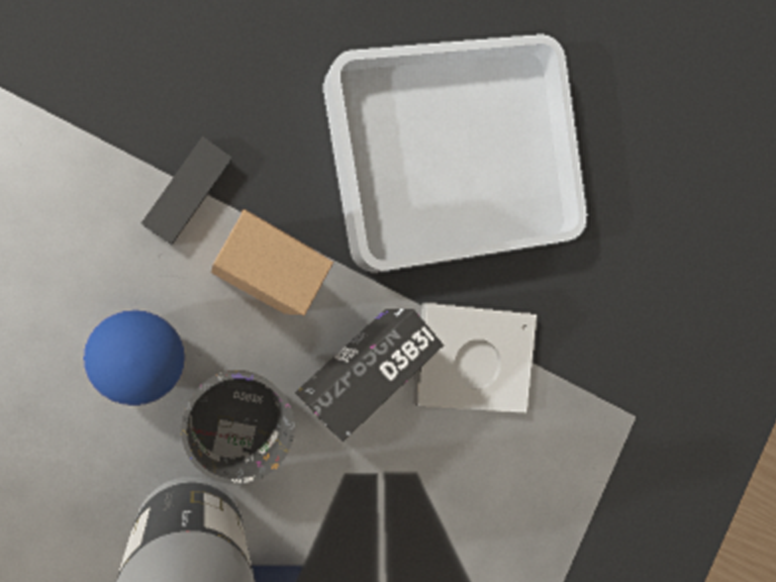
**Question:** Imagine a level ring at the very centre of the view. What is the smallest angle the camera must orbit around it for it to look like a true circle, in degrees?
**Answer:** 16 degrees

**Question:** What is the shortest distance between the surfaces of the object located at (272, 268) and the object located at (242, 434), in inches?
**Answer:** 1.6 in

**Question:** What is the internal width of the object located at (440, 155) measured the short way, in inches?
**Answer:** 5.1 in

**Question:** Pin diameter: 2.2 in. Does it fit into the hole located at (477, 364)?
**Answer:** nope

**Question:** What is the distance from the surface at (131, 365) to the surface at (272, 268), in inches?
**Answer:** 3.8 in

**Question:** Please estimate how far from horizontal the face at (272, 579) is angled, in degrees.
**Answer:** 88 degrees

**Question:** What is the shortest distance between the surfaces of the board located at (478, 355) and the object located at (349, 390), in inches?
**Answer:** 0.2 in

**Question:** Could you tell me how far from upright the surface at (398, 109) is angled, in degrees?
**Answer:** 90 degrees

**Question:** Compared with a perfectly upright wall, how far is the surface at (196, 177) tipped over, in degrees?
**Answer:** 90 degrees

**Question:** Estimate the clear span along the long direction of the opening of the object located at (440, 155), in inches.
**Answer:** 6.1 in

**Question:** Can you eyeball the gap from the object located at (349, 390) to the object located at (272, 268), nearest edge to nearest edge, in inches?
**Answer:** 1.7 in

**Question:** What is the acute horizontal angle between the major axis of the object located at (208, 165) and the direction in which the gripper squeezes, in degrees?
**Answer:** 55 degrees

